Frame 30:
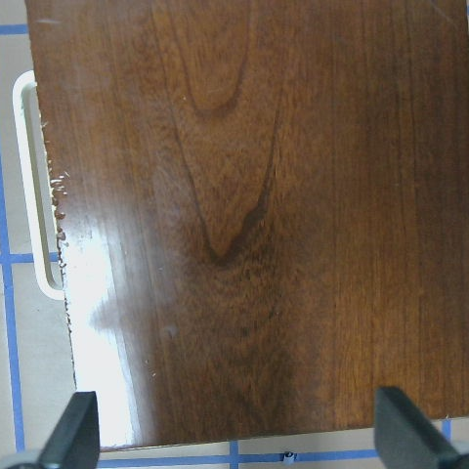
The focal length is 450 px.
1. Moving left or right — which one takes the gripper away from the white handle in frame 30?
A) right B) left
A
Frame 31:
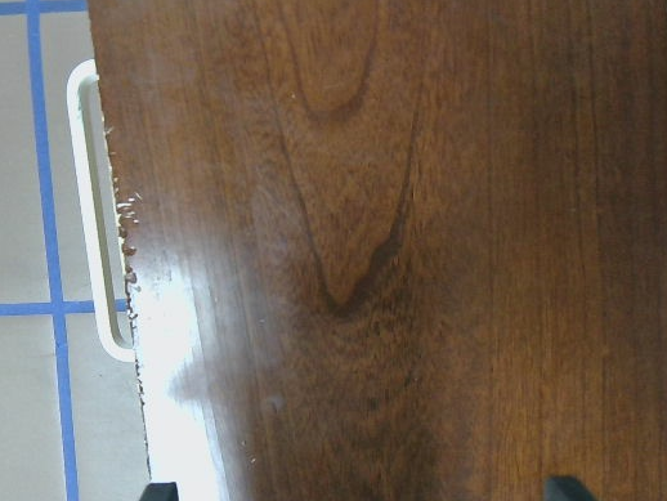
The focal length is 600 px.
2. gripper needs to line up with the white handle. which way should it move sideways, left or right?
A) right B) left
B
